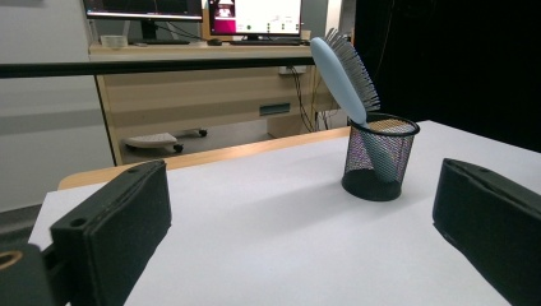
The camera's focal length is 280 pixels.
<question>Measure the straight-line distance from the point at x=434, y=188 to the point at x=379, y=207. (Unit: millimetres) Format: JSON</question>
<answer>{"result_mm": 110}</answer>
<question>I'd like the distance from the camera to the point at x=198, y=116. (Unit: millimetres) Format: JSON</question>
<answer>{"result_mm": 1512}</answer>
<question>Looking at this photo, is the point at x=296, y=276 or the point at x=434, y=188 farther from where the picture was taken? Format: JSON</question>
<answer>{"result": "point at x=434, y=188"}</answer>
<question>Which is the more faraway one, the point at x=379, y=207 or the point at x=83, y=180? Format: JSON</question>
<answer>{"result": "point at x=83, y=180"}</answer>
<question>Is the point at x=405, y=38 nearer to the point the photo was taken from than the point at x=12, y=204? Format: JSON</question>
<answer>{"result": false}</answer>
